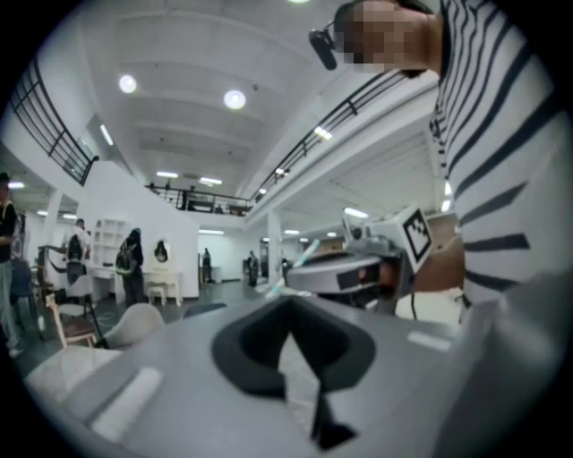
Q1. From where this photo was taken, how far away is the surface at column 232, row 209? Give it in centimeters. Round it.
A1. About 536 centimeters

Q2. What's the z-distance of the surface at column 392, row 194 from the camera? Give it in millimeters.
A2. About 3028 millimeters

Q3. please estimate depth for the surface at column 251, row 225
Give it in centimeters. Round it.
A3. About 490 centimeters

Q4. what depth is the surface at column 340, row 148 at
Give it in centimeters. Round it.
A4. About 169 centimeters

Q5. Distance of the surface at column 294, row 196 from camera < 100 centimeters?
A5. No

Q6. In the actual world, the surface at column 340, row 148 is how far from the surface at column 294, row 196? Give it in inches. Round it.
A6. About 51 inches

